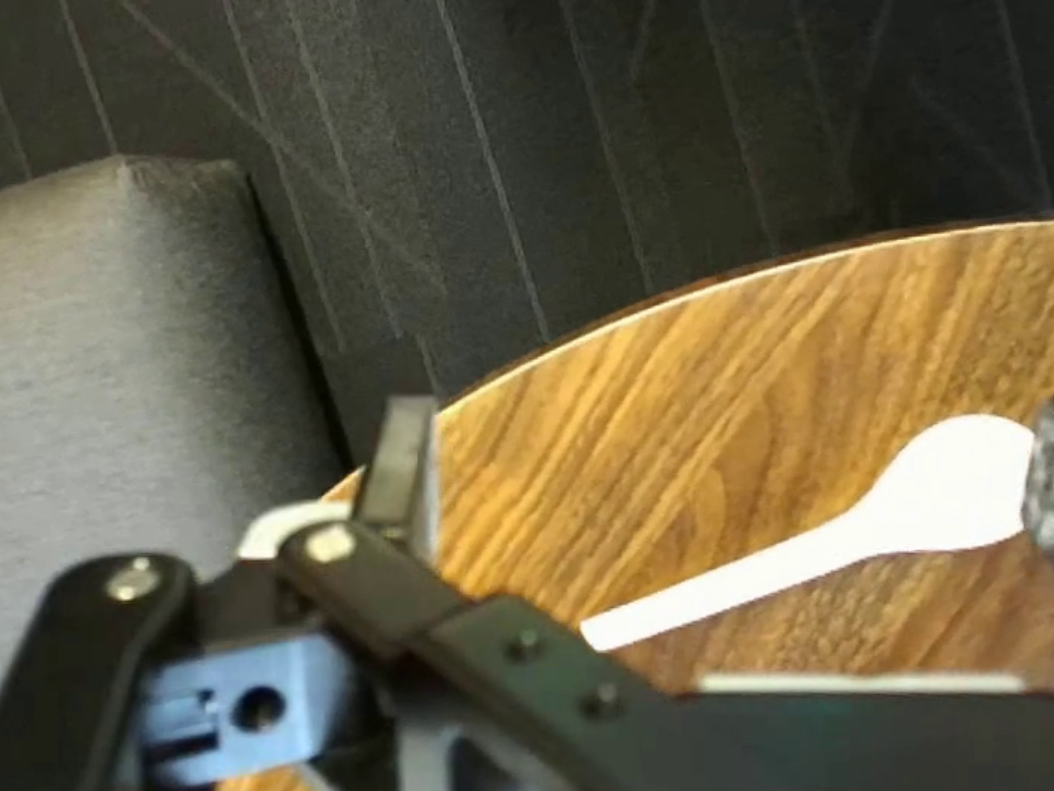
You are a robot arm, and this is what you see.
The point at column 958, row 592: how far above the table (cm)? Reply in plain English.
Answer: It's 0.0 cm up.
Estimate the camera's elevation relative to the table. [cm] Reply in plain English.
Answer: It's 33.1 cm up.
